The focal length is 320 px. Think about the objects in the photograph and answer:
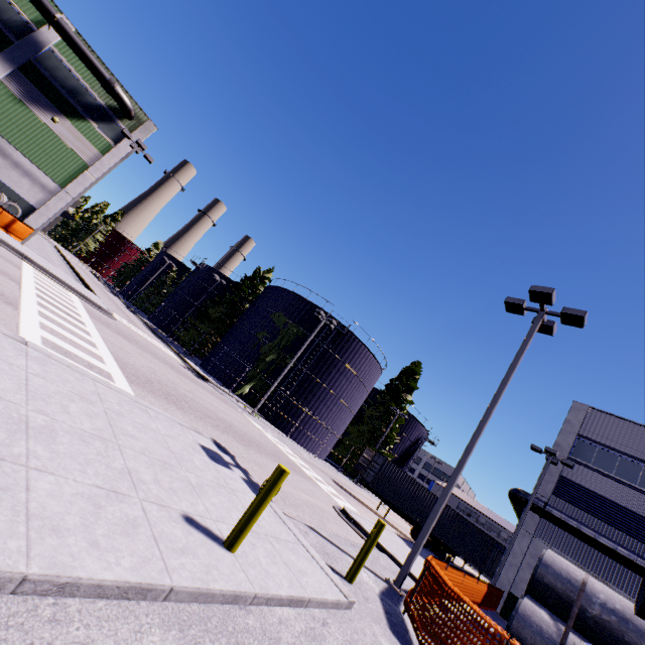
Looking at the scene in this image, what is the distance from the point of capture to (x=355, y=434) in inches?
1661

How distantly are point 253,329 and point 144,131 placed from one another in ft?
69.0

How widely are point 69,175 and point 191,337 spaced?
20.4 meters

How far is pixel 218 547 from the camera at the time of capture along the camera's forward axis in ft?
13.4

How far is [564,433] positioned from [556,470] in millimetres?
2721

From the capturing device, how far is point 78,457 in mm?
3746

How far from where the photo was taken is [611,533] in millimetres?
19391

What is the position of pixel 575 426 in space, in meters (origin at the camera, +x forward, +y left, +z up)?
(23.20, -18.24, -7.50)

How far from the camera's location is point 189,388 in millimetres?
16578

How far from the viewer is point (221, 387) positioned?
87.6ft

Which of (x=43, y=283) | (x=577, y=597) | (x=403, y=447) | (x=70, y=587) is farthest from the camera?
(x=403, y=447)

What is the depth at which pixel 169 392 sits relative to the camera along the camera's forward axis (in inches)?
479

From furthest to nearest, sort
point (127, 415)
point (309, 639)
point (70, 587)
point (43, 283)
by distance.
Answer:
1. point (43, 283)
2. point (127, 415)
3. point (309, 639)
4. point (70, 587)

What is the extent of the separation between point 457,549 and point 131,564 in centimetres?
2890

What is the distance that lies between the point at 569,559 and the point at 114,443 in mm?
26466

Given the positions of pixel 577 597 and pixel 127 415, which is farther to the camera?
pixel 577 597

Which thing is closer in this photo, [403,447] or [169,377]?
[169,377]

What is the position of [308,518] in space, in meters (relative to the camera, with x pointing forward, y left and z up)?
(9.63, 0.41, -5.85)

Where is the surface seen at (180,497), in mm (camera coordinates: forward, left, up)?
(4598, 2019, -2493)

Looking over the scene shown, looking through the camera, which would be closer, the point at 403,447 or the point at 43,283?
the point at 43,283

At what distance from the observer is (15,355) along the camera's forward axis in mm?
5055

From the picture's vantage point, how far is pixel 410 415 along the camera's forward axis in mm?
47656

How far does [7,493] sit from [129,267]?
81.3 metres
